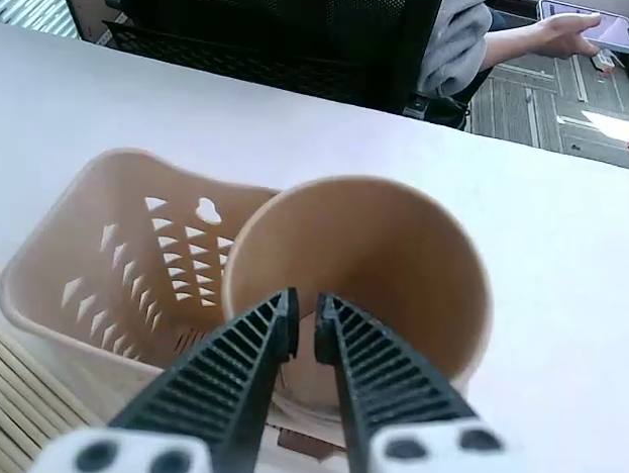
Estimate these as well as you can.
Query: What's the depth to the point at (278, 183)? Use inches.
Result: Roughly 13.8 in.
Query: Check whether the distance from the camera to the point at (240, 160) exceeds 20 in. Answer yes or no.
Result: No
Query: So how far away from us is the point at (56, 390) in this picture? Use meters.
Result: Looks like 0.261 m.
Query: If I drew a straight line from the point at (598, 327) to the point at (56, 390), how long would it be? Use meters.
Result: approx 0.353 m
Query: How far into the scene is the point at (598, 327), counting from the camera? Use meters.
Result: Maybe 0.327 m.
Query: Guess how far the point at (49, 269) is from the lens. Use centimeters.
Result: Roughly 17.5 cm from the viewpoint.
